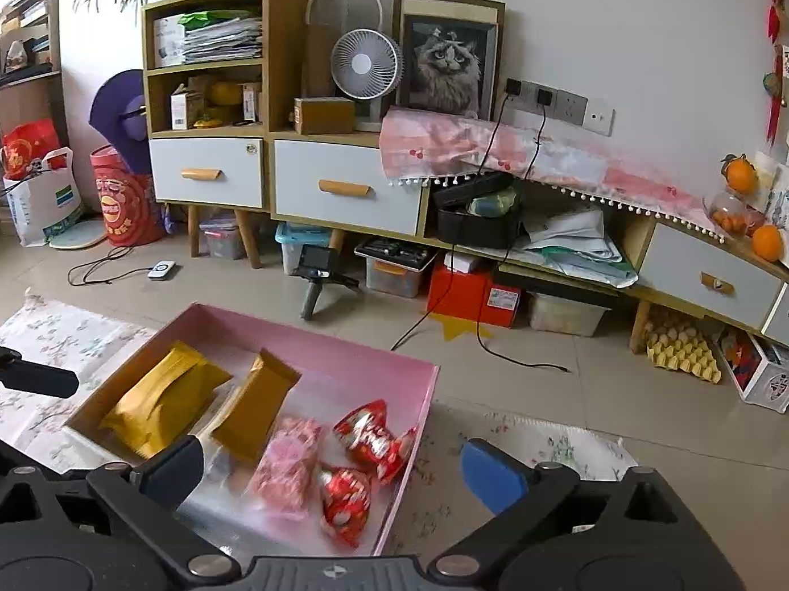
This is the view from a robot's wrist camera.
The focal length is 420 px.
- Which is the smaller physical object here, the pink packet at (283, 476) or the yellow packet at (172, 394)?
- the pink packet
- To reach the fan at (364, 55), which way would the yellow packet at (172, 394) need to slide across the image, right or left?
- right
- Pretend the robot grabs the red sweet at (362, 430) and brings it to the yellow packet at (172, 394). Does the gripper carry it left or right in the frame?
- left
